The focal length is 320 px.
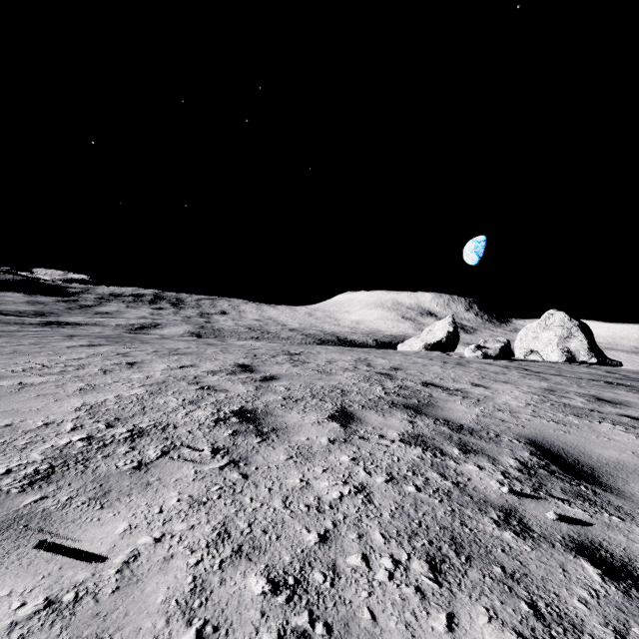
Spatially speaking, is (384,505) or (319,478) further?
(319,478)

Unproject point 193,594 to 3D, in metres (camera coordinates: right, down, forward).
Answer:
(-0.47, 1.03, 1.19)

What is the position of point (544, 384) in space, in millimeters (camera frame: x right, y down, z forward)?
(4988, 1449, 7078)

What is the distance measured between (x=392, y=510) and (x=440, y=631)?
0.68 meters

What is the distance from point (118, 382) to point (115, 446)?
7.76 feet

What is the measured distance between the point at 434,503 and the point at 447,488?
0.25 meters

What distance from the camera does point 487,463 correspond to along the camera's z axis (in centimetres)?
252

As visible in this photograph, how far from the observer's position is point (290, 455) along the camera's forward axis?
240 cm

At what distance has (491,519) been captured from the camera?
1.75 m

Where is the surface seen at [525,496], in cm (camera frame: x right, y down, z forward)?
(131, 113, 204)

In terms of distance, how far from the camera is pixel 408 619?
1137mm

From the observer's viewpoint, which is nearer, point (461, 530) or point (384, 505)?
point (461, 530)

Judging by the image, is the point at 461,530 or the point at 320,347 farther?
the point at 320,347

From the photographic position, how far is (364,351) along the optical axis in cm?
1448

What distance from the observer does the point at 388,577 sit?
1.32m

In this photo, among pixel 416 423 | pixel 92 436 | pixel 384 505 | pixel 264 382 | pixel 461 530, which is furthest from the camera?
pixel 264 382

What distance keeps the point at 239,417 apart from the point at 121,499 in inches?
57.7

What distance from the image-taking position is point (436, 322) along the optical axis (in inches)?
1586

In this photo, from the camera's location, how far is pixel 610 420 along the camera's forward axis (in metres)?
4.11

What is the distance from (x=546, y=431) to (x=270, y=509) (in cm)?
326

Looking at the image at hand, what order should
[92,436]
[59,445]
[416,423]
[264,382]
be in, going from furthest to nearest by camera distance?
[264,382]
[416,423]
[92,436]
[59,445]

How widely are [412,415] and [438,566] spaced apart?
2460 millimetres

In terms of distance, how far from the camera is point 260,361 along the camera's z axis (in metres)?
8.14
